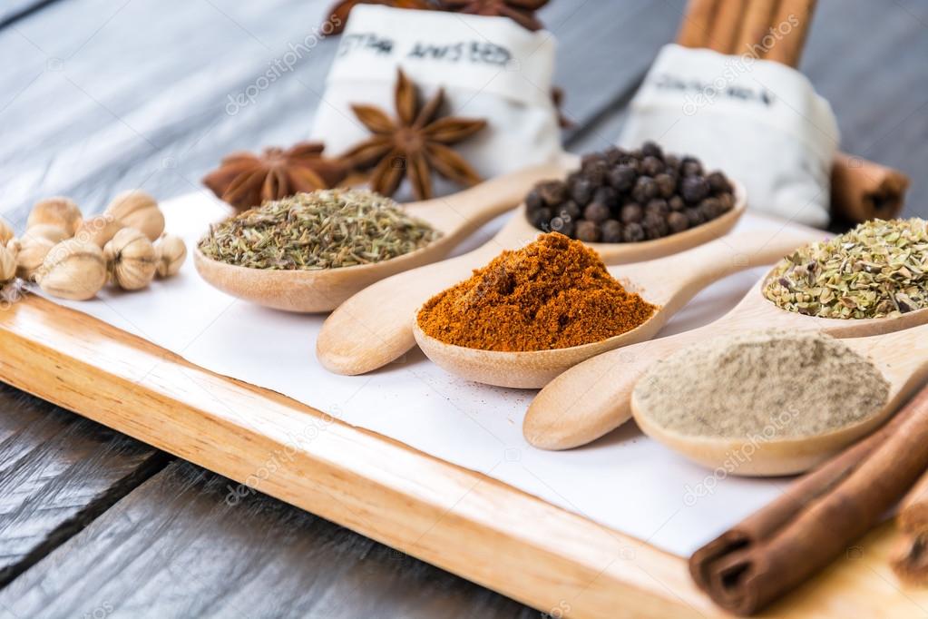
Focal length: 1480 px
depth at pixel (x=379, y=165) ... 0.367 meters
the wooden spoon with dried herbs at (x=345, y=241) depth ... 0.302 meters
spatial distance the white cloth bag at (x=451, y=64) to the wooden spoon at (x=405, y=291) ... 0.101 meters
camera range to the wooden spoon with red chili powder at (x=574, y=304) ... 0.273 meters
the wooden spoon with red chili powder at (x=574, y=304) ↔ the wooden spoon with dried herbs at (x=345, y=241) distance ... 0.055 meters
